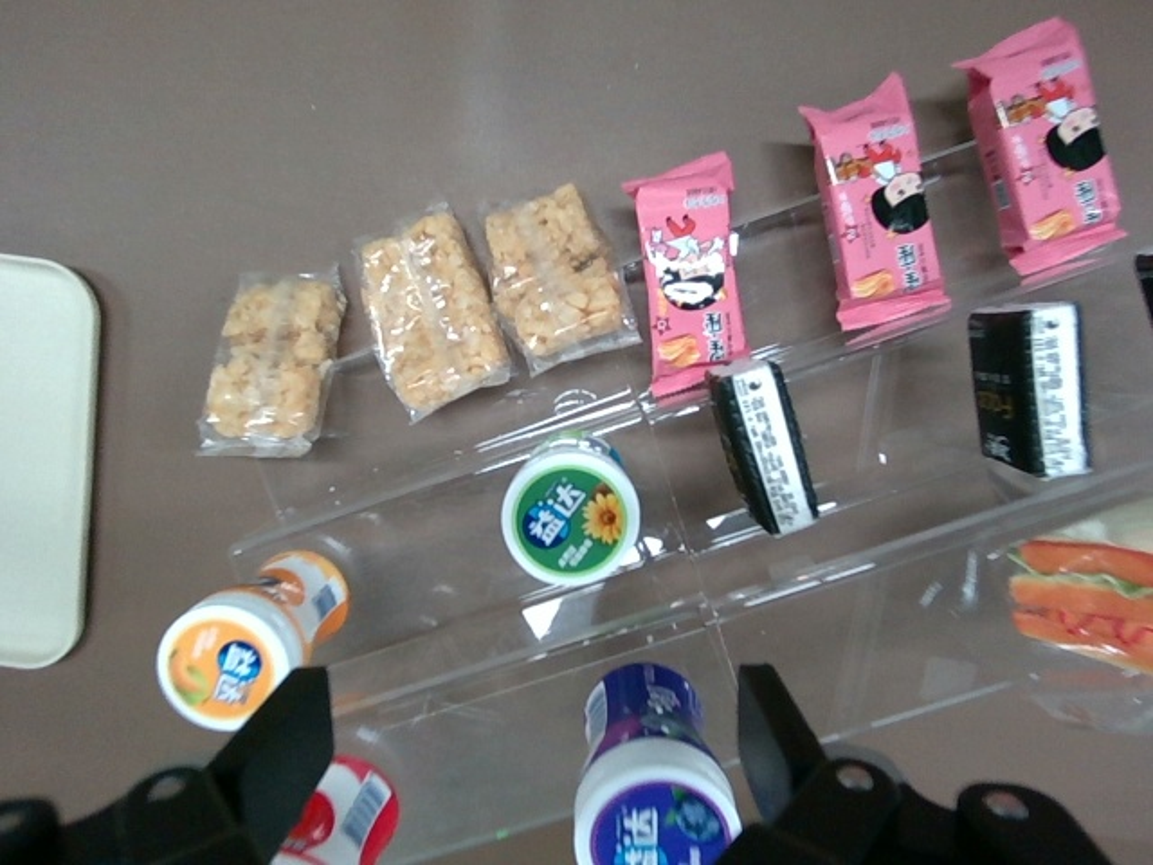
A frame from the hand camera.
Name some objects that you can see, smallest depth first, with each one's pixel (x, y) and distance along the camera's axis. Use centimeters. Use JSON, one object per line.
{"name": "packaged sandwich", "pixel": [1085, 586], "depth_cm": 26.3}
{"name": "black snack package", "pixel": [1025, 359], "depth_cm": 29.4}
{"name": "black snack package", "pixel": [761, 438], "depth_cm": 29.8}
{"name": "pink snack package", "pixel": [1034, 119], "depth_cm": 35.3}
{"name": "pink snack package", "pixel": [867, 161], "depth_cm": 35.6}
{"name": "pink snack package", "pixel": [683, 217], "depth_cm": 36.1}
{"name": "white plastic tray", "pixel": [49, 316], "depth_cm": 43.8}
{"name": "clear plastic display rack", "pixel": [465, 678], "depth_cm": 45.8}

